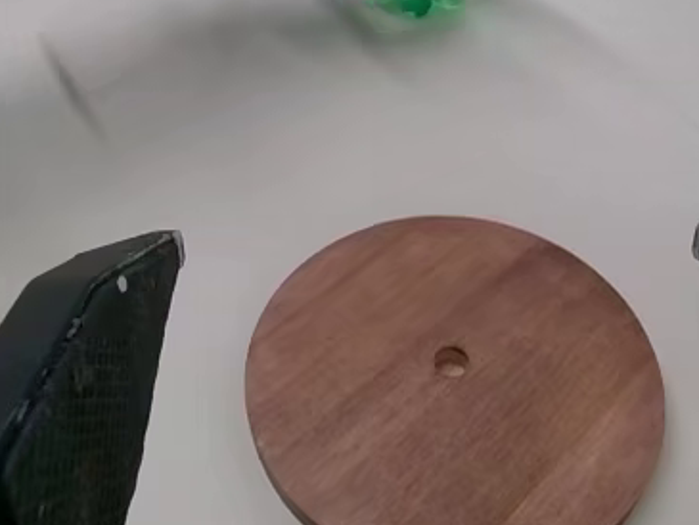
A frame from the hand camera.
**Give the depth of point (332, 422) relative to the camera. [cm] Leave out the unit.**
25.2

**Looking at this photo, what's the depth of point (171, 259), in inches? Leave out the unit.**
3.9

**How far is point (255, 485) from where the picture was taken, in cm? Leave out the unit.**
25.0

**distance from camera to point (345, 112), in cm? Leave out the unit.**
37.9

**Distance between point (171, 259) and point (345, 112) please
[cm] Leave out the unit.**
29.0

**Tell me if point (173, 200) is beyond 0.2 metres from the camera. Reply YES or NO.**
YES

